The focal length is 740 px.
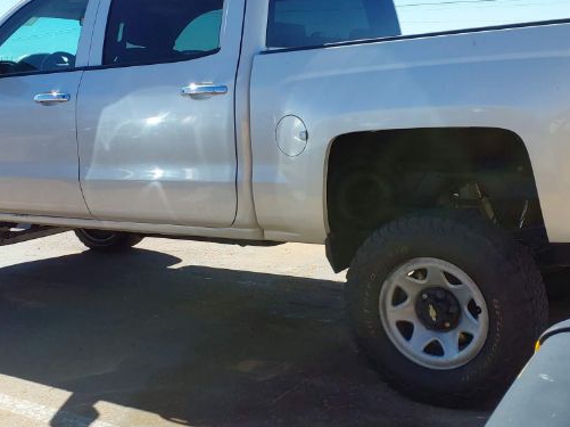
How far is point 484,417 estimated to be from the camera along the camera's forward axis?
3.31 m

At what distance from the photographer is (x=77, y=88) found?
171 inches

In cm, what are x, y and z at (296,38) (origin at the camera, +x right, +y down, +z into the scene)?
(6, -100, 414)

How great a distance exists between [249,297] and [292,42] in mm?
2090

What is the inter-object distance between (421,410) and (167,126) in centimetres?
194

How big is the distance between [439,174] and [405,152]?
22cm

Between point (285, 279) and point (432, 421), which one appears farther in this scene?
point (285, 279)

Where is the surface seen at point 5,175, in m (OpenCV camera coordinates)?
(-1.81, -0.24, 4.73)

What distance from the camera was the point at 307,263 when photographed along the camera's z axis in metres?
6.45

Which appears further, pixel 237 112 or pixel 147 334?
pixel 147 334

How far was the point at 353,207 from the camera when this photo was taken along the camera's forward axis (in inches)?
153

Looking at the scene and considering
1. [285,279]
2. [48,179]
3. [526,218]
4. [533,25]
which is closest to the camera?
[533,25]

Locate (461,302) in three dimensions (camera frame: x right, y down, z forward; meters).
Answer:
(0.79, 0.40, 3.36)

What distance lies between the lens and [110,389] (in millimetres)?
3791

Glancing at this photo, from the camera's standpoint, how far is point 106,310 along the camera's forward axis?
5233mm

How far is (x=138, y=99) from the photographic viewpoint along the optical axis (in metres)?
4.08

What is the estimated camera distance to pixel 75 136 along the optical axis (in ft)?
14.3

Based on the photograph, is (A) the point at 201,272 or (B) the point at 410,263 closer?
(B) the point at 410,263

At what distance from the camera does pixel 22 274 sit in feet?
21.2

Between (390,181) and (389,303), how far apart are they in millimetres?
676

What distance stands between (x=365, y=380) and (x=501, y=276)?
1.01m

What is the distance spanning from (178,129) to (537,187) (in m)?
1.87

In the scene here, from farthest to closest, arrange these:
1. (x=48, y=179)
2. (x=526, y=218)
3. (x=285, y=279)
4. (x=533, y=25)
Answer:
(x=285, y=279) → (x=48, y=179) → (x=526, y=218) → (x=533, y=25)
